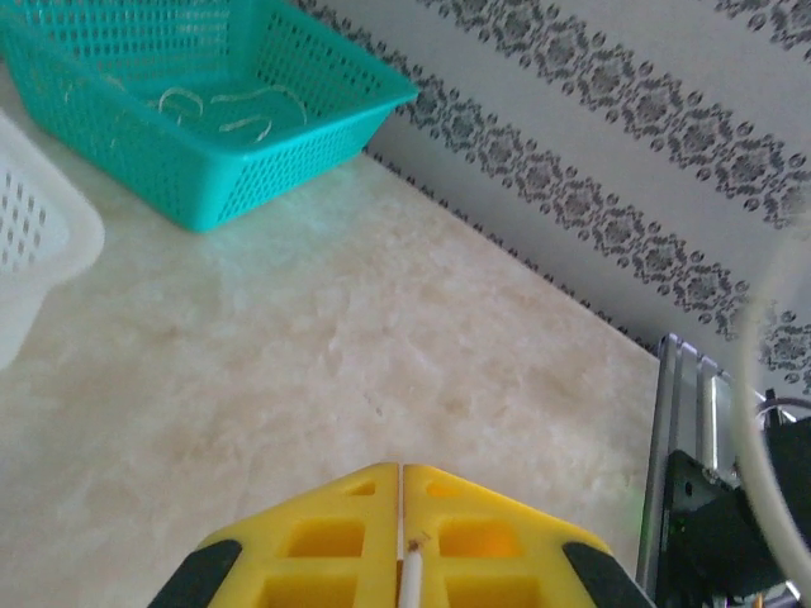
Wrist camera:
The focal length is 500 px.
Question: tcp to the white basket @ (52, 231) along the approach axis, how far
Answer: Approximately 0.163 meters.

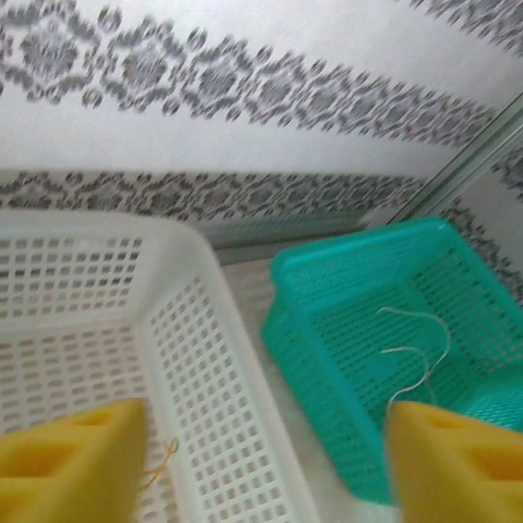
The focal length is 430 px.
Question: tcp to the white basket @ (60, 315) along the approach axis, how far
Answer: Approximately 0.231 meters.

